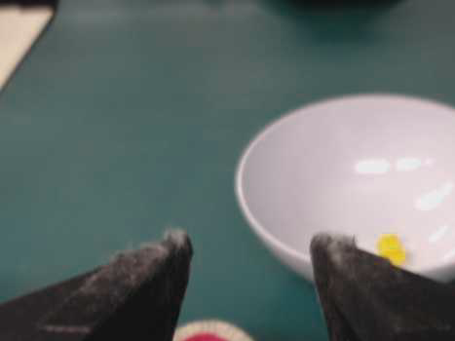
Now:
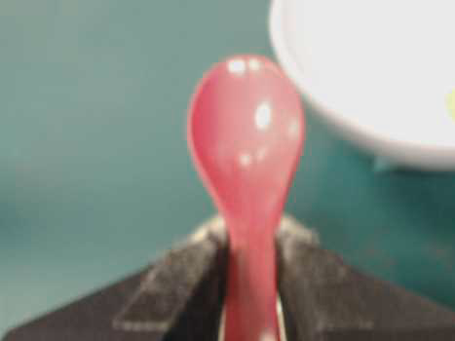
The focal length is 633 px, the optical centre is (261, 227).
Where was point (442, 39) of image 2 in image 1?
[382, 197]
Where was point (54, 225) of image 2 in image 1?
hidden
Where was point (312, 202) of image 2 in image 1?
[267, 321]
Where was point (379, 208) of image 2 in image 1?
[322, 328]
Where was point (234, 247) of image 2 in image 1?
moved
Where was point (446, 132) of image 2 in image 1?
hidden
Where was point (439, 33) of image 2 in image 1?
[380, 192]
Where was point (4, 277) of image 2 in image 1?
out of view
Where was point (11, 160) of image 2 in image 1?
[19, 274]
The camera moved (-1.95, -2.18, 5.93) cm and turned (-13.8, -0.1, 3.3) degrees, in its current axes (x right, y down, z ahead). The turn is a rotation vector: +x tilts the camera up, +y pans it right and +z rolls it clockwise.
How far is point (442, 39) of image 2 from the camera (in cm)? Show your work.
In image 1: (382, 197)
Lens distortion: small
With the camera's turn undone = (382, 197) rotated by (13.8, 0.1, -3.3) degrees = (382, 32)
Disparity in x = 382 - 442 = -60 px
Pixels from centre = 382 - 261 = 121 px
Depth = (focal length × move right - pixels from centre × move ahead) / disparity = (633 × (-1.95) - 121 × 5.93) / (-60) = (-1234.35 - 717.53) / (-60) = -1951.88 / (-60) = 32.5 cm
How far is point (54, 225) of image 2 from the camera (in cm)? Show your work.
In image 1: hidden, so can't triangulate
Estimated depth ≈ 30.7 cm
